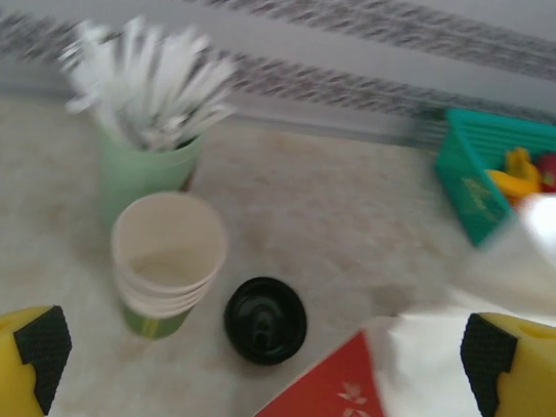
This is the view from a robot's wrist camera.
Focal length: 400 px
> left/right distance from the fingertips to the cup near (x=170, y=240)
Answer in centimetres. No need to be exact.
It comes to 9cm left.
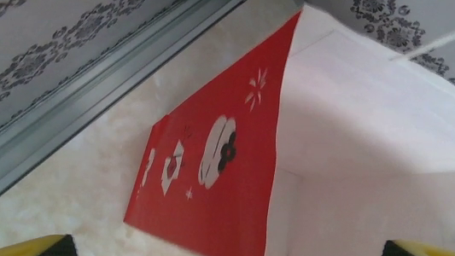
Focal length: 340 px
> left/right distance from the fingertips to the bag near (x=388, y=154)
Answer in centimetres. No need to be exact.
It comes to 14cm right.
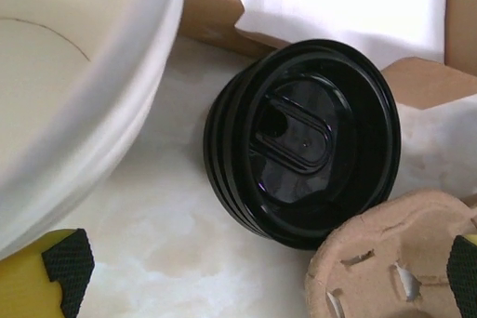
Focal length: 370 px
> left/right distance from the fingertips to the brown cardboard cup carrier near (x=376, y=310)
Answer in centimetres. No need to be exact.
It comes to 6cm right.
